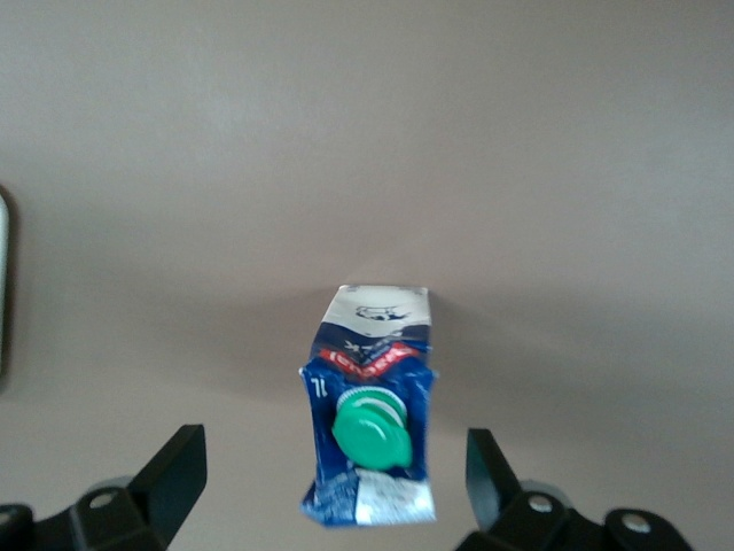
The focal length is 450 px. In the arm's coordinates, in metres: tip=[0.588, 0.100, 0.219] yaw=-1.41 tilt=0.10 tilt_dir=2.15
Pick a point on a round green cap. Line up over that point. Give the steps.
Round green cap: pixel (371, 433)
Going straight down, the gripper lands at: (348, 411)
Error right in the picture ≈ 0.010 m
Error up in the picture ≈ -0.009 m
Picture right, in the arm's axes = (cos(yaw), sin(yaw)) = (cos(-1.41), sin(-1.41)) = (0.160, -0.987)
Picture up, in the arm's axes = (-sin(yaw), cos(yaw)) = (0.987, 0.160)
Move = error right × picture right + error up × picture up = 0.010 × (0.160, -0.987) + (-0.009) × (0.987, 0.160) = (-0.007, -0.011) m
Target = tip + move = (0.588, 0.100) + (-0.007, -0.011) = (0.581, 0.089) m
Distance to move = √((-0.007)² + (-0.011)²) = 0.013 m
Lined up to begin with (within 0.02 m)? 0.013 < 0.02, so yes
